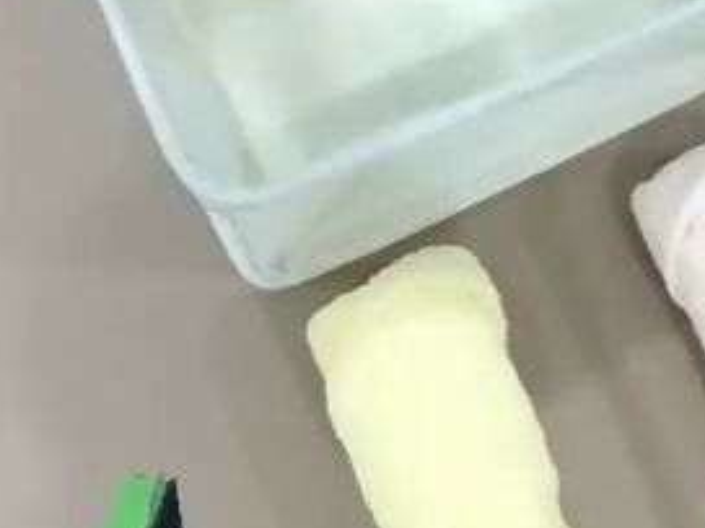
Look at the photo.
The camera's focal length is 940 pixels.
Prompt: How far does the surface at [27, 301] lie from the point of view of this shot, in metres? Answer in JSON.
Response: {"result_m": 0.430}

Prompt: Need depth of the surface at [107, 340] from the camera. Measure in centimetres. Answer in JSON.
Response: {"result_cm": 42.6}

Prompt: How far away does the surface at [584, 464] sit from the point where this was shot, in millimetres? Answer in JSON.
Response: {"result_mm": 412}

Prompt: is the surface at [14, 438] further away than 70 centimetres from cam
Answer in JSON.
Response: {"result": false}

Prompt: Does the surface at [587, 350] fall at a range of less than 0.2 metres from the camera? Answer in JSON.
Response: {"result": false}

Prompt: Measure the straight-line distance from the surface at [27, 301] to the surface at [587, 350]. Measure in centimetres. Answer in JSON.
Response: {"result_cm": 26.3}

